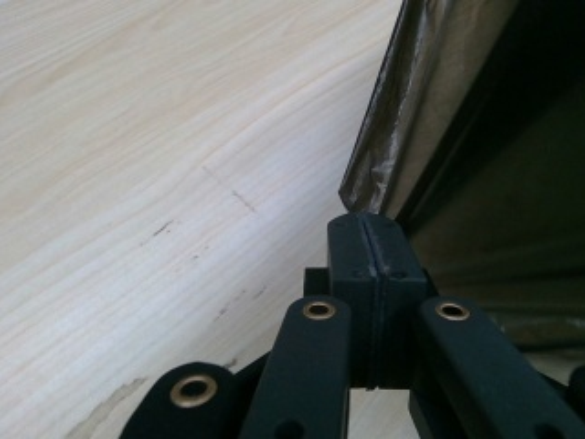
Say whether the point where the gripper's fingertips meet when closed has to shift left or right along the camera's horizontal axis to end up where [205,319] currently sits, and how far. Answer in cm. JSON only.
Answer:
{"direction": "left", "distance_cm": 6.2}

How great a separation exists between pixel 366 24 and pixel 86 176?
0.776 feet

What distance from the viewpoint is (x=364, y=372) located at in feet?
0.269

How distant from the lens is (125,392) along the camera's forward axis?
0.607 feet

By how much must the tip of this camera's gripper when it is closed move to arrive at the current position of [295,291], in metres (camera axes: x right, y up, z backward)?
(-0.017, -0.030, -0.096)

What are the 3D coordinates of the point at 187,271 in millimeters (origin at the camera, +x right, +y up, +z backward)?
(-54, -27, -213)

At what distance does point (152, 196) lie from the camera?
9.24 inches

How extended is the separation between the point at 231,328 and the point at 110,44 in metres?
0.228

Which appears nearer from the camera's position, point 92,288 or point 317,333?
point 317,333

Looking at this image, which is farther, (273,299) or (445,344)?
(273,299)

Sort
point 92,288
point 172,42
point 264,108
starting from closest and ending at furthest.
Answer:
point 92,288
point 264,108
point 172,42

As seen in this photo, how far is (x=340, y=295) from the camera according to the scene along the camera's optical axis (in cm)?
8.1

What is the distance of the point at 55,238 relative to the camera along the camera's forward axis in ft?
0.725

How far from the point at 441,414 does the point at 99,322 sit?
0.588ft

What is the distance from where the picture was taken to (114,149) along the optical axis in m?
0.251

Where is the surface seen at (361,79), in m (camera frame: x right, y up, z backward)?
(0.050, 0.102, -0.286)

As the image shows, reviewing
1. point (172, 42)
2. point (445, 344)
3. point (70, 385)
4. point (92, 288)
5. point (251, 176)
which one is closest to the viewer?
point (445, 344)

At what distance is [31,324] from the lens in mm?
199

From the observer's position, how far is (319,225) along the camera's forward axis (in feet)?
0.746

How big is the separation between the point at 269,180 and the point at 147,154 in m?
0.077

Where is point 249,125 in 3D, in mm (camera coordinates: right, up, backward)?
(-27, 61, -262)

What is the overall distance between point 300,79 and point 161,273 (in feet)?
0.539

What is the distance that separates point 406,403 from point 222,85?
9.01 inches

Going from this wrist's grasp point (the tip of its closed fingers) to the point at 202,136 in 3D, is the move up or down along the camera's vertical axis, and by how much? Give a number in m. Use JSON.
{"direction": "up", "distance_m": 0.060}

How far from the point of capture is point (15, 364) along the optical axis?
19.0 centimetres

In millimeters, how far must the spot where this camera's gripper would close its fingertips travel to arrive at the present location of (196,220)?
136

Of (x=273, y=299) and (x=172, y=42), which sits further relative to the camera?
(x=172, y=42)
